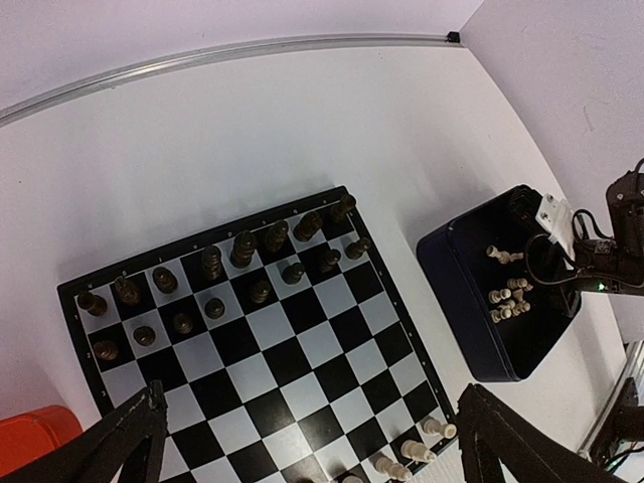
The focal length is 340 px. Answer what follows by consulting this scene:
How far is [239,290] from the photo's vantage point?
27.2 cm

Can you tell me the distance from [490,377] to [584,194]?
437 millimetres

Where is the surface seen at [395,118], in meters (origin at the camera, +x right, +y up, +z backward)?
(0.109, 0.153, -0.419)

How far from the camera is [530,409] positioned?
33.6 cm

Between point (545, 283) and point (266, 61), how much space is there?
0.414 metres

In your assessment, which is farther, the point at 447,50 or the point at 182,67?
the point at 447,50

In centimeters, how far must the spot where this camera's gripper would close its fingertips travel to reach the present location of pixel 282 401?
17.8

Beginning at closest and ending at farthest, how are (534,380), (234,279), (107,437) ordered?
(107,437) < (234,279) < (534,380)

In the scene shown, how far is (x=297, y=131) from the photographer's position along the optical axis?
0.363m

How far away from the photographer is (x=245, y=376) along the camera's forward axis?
24.9 cm

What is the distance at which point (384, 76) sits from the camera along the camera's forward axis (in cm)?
44.5

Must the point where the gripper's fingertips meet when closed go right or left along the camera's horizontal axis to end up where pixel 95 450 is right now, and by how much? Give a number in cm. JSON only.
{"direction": "left", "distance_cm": 4.8}

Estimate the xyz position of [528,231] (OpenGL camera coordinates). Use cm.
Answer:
(21.7, 0.4, -29.7)

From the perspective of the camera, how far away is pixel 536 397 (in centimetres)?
34.4

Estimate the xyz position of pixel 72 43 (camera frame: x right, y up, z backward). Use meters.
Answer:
(-0.265, 0.213, -0.273)

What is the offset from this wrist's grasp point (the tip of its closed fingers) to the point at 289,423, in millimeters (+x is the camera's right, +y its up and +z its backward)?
(-18, -97, -153)

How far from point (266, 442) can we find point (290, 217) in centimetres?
19.3

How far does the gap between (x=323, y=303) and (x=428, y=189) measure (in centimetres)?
20.1

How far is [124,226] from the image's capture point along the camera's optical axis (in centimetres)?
27.3

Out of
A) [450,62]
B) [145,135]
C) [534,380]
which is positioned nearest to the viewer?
[145,135]

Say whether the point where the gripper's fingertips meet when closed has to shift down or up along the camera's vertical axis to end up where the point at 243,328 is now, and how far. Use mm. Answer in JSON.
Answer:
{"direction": "down", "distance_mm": 21}

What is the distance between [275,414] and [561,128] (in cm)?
64.2

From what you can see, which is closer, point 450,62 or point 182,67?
point 182,67

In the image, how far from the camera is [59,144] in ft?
0.904

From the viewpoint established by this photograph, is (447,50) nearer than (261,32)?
No

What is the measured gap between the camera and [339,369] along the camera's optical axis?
274mm

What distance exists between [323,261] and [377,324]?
0.253ft
